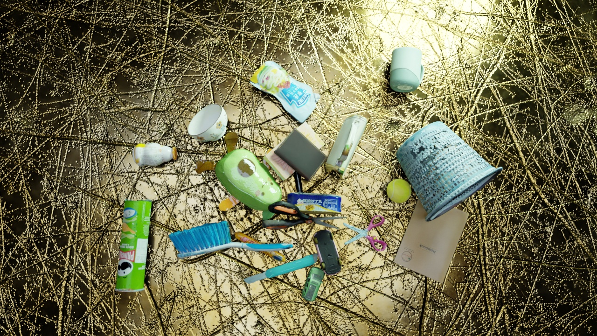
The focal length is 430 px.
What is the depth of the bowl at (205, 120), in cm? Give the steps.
Edges: (189, 123), (227, 123)
Real size across the line of sight ~ 10.3 cm
Size in pixels = 227 - 189 = 38 px
Distance = focal length * real size / size in pixels = 430 * 10.3 / 38 = 116.6 cm
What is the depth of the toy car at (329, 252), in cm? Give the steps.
Edges: (320, 230), (334, 274)
Real size across the line of sight ~ 12.4 cm
Size in pixels = sqrt((334 - 320)**2 + (274 - 230)**2) = 46 px
Distance = focal length * real size / size in pixels = 430 * 12.4 / 46 = 115.9 cm
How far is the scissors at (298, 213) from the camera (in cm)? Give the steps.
Edges: (263, 226), (336, 226)
Real size across the line of sight ~ 19.2 cm
Size in pixels = 336 - 263 = 73 px
Distance = focal length * real size / size in pixels = 430 * 19.2 / 73 = 113.1 cm
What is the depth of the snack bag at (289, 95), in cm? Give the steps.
Edges: (258, 68), (313, 111)
Real size across the line of sight ~ 19.3 cm
Size in pixels = sqrt((313 - 258)**2 + (111 - 68)**2) = 70 px
Distance = focal length * real size / size in pixels = 430 * 19.3 / 70 = 118.6 cm
